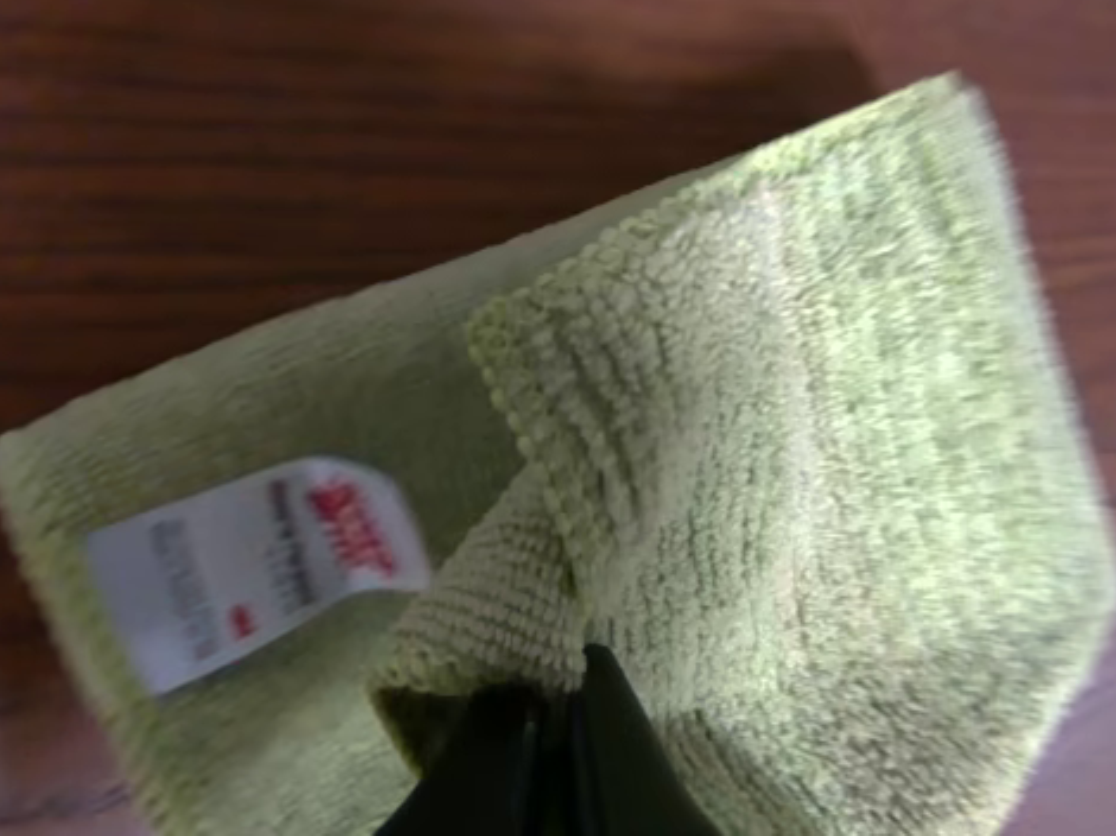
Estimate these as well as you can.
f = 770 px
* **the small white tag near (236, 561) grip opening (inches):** 0.7
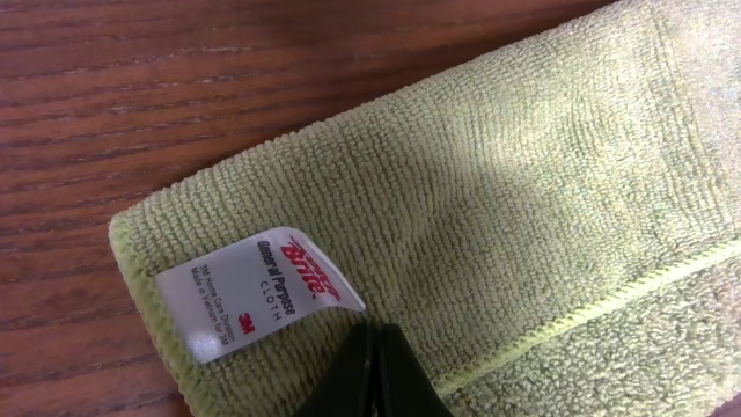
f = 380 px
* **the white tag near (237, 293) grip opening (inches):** 0.9
